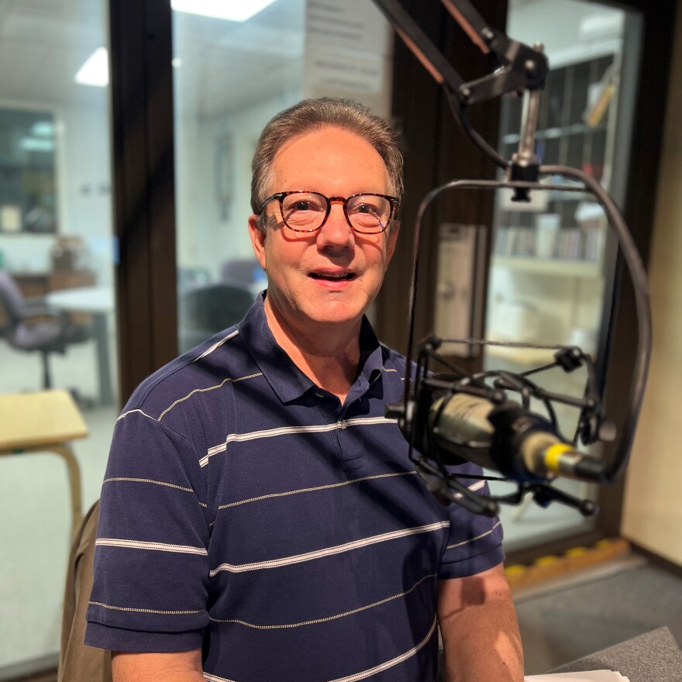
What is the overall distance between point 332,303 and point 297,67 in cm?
127

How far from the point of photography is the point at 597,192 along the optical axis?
406mm

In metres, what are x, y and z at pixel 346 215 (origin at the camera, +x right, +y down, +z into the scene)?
(0.01, -0.18, 0.90)

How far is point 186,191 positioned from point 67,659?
1338mm

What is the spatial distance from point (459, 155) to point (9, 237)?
4.78 feet

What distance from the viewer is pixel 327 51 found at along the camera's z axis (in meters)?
1.90

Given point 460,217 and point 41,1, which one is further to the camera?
point 460,217

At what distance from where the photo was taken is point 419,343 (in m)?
0.48

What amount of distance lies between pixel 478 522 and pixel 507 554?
5.15ft

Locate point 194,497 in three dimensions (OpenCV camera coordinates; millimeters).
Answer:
(-201, 215, 855)

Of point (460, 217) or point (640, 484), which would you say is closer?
point (460, 217)

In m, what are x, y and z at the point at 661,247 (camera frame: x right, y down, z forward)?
(1.30, -0.38, 2.53)

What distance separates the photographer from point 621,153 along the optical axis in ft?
8.27

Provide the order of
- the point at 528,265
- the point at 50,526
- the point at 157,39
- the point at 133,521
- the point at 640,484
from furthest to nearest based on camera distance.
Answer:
the point at 528,265, the point at 640,484, the point at 50,526, the point at 157,39, the point at 133,521

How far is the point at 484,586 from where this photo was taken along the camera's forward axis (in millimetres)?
1067

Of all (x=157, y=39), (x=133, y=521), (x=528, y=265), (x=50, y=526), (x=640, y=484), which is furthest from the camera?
(x=528, y=265)

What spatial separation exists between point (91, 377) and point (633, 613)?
2153 mm

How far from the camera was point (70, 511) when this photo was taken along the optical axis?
6.60 feet

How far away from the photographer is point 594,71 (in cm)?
334

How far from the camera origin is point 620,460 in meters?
0.37

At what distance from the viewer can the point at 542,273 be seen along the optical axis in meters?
3.31

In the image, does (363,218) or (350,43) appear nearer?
(363,218)

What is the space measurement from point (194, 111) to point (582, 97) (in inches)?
100
